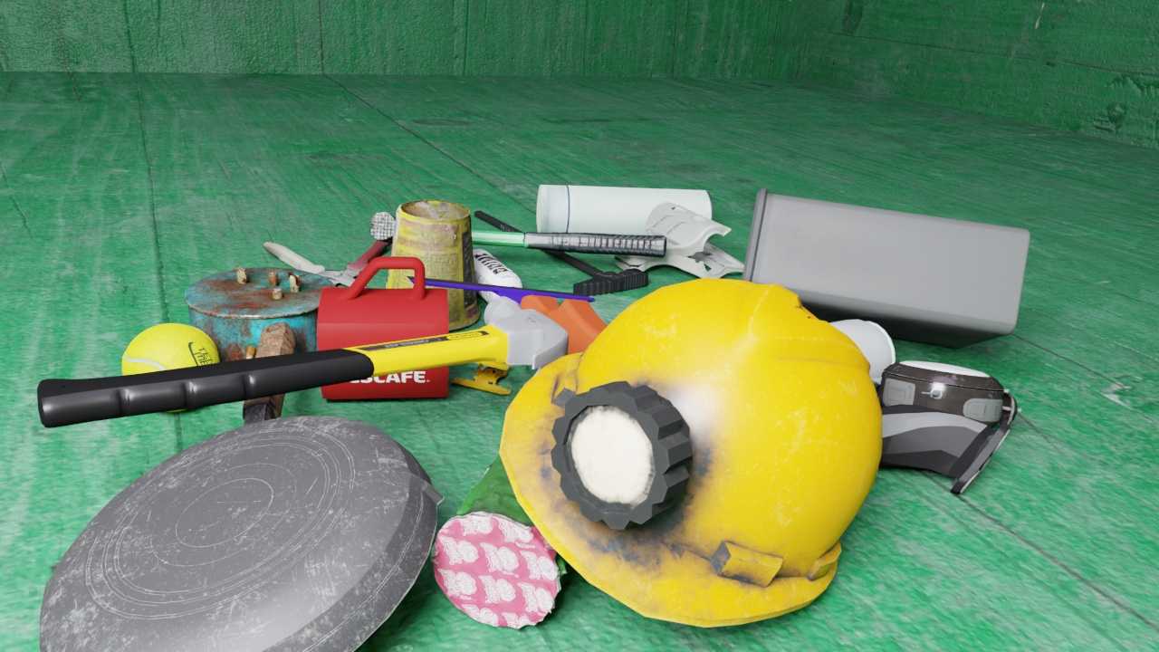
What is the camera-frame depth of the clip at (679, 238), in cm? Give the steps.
Edges: (616, 256), (742, 272)
Actual span across the view ≈ 15.2 cm
Span in the image = √((742 − 616)² + (272 − 256)²) = 127 px
Focal length ≈ 830 px
Depth = focal length × actual span / span in the image = 830 × 15.2 / 127 = 99.3 cm
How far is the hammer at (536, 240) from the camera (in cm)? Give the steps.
Edges: (371, 225), (666, 244)
Actual span across the view ≈ 33.1 cm
Span in the image = √((666 − 371)² + (244 − 225)²) = 296 px
Depth = focal length × actual span / span in the image = 830 × 33.1 / 296 = 92.8 cm
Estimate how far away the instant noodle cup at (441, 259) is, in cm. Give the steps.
Edges: (450, 201), (450, 331)
Actual span across the view ≈ 12.6 cm
Span in the image = 331 − 201 = 130 px
Depth = focal length × actual span / span in the image = 830 × 12.6 / 130 = 80.4 cm
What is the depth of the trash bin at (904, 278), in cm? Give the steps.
Edges: (746, 250), (1021, 294)
Actual span across the view ≈ 26.0 cm
Span in the image = √((1021 − 746)² + (294 − 250)²) = 278 px
Depth = focal length × actual span / span in the image = 830 × 26.0 / 278 = 77.6 cm
